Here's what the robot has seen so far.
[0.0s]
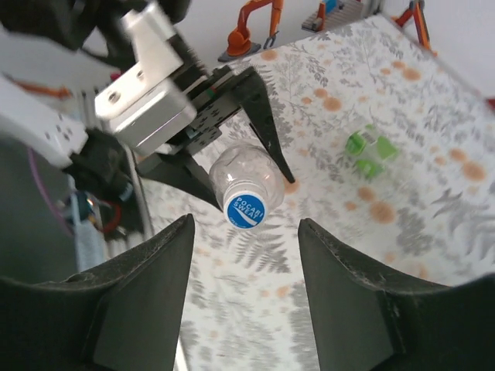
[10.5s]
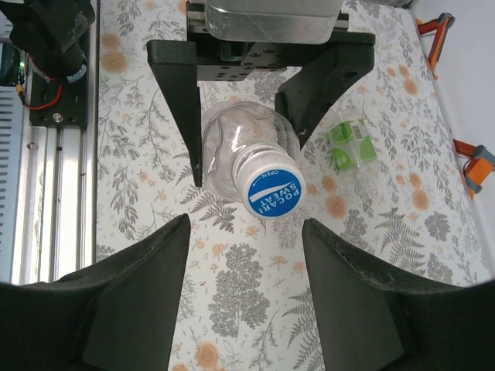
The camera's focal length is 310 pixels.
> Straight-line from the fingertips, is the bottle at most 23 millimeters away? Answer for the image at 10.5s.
Nope
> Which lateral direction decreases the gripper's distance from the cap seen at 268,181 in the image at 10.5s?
Right
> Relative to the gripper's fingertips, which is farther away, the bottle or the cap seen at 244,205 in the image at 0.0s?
The bottle
